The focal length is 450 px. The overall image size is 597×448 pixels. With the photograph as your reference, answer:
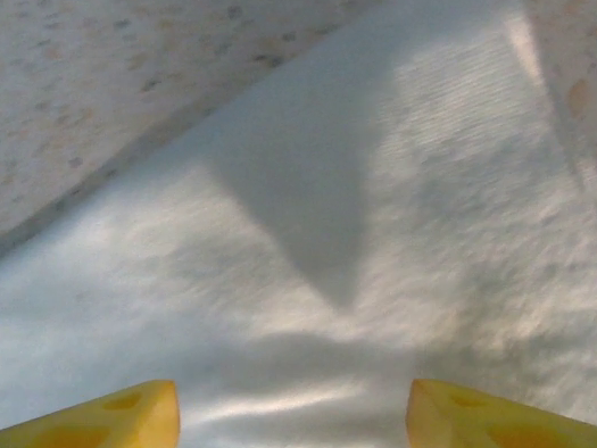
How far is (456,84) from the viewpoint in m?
0.086

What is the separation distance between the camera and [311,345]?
109 mm

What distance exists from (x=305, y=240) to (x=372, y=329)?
2.6 centimetres

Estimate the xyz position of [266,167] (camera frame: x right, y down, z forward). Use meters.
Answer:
(-0.007, -0.013, 0.102)

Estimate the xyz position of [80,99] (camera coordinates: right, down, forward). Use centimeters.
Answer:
(-5.7, -3.2, 11.4)

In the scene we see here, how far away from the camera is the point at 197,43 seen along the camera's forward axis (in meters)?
0.100

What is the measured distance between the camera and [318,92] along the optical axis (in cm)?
9.4

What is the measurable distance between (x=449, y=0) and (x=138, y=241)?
92 millimetres

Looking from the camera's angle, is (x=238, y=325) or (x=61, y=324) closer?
(x=238, y=325)

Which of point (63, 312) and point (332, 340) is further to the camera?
point (63, 312)

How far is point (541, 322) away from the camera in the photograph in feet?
0.297

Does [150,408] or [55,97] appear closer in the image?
[150,408]

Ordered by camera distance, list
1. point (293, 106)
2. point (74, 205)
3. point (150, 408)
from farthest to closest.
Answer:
point (74, 205) → point (293, 106) → point (150, 408)

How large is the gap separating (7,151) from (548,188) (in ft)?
0.455

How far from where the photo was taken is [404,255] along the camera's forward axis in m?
0.097

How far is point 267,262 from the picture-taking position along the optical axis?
0.107 metres

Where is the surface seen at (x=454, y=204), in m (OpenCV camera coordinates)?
(0.031, -0.004, 0.091)

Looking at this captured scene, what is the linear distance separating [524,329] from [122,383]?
112 mm

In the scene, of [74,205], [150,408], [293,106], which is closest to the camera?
[150,408]

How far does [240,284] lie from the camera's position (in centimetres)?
11.1

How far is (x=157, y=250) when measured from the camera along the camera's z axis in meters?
0.117

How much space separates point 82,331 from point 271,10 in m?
0.106
